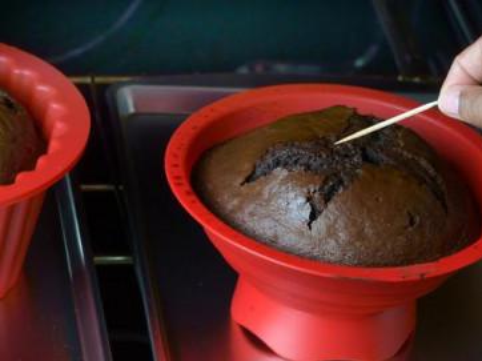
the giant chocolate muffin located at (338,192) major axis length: 6.2 inches.
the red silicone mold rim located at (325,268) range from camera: 31.8 inches.
